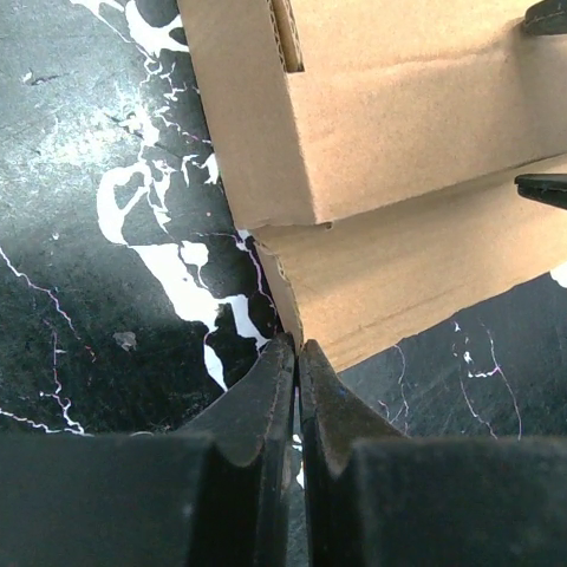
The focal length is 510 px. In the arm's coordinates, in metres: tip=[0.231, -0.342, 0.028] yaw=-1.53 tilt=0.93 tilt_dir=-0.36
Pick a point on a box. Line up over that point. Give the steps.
Box: at (380, 100)
Spot straight below the gripper: (279, 343)
Offset right in the picture ~ 0.001 m
Offset up in the picture ~ 0.060 m
Picture right, in the arm's axes = (cos(yaw), sin(yaw)) = (cos(-1.53), sin(-1.53)) = (0.041, -0.999)
Picture up, in the arm's axes = (-sin(yaw), cos(yaw)) = (0.999, 0.041)
Move = offset right * picture right + offset up * picture up = 0.001 * (0.041, -0.999) + 0.060 * (0.999, 0.041) = (0.060, 0.001) m
Target = tip + move = (0.231, -0.342) + (0.060, 0.001) = (0.291, -0.341) m
Length of the move = sqrt(0.060**2 + 0.001**2) = 0.060 m
Lined up already (within 0.02 m)? 0.060 >= 0.02, so no
